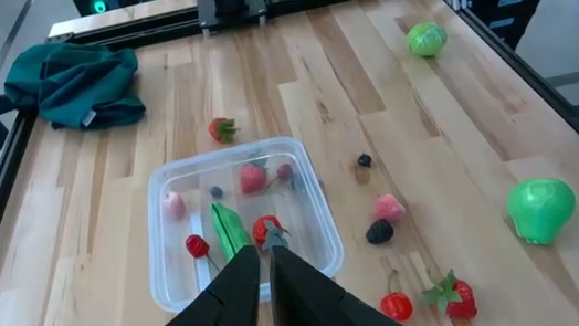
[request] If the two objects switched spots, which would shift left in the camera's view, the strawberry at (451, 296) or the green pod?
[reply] the strawberry
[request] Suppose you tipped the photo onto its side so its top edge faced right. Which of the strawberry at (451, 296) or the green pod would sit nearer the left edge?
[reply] the strawberry
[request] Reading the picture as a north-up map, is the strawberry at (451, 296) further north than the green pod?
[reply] no
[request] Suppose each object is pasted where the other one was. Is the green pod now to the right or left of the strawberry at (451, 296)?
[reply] right
